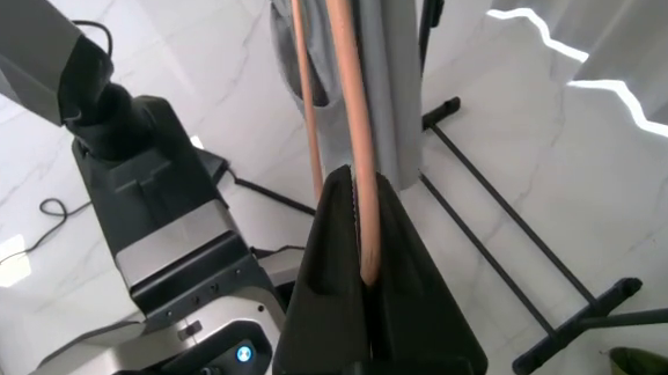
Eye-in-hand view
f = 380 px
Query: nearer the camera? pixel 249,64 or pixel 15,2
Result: Pixel 15,2
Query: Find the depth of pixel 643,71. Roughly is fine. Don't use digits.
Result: One thousand one hundred thirty-two millimetres
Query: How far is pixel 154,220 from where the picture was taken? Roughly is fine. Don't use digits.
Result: Four hundred sixty-five millimetres
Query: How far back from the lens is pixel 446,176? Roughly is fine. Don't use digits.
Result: One thousand one hundred ninety-two millimetres
